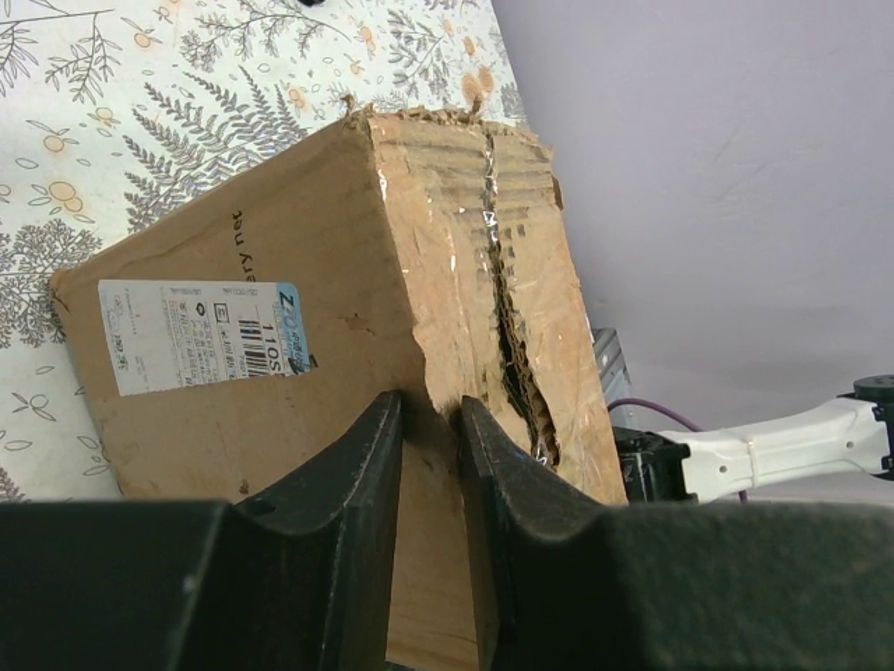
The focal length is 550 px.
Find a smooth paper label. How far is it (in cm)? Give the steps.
Position in the image: (175, 334)
Endpoints: (198, 281), (211, 382)
Span in pixels = √((211 − 198)² + (382 − 281)²) = 102 px
Actual span ≈ 3.5 cm
Distance = focal length × actual span ÷ span in pixels = 550 × 3.5 ÷ 102 = 18.9 cm
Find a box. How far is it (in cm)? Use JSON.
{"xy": [411, 224], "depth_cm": 13.9}
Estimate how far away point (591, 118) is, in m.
0.683
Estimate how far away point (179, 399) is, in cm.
20.6
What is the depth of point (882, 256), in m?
0.583
